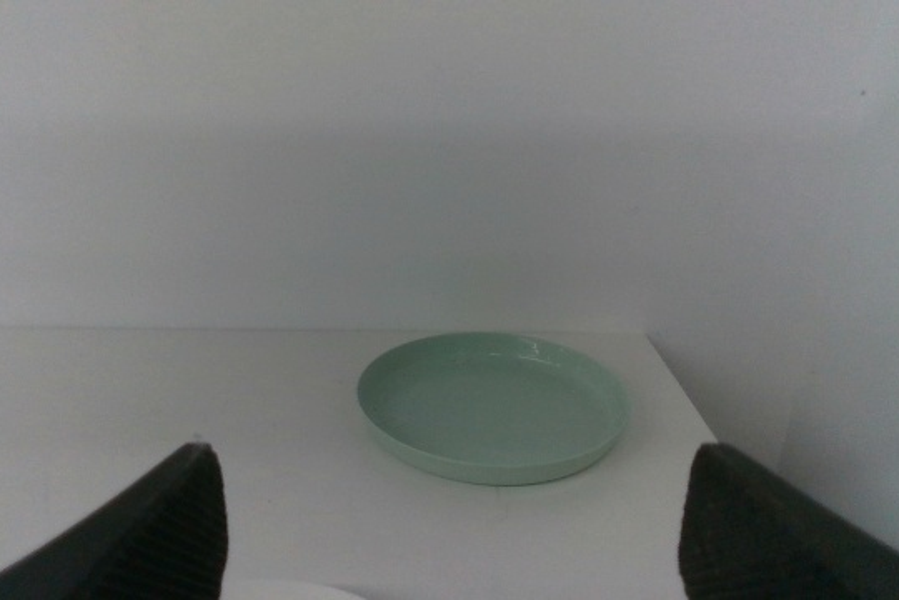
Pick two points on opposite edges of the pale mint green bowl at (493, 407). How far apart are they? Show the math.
Actual size ≈ 18.8 cm
Edge pixels: (360, 409), (628, 409)
Size in the image = 628 - 360 = 268 px
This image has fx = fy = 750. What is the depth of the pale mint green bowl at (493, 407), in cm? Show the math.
Distance = focal length · actual size / size in the image = 750 · 18.8 / 268 = 52.6 cm
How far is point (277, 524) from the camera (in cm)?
42.1
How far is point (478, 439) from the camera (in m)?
0.511
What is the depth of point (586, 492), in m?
0.462
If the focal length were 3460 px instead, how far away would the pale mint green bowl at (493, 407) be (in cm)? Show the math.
Distance = focal length · actual size / size in the image = 3460 · 18.8 / 268 = 242.7 cm
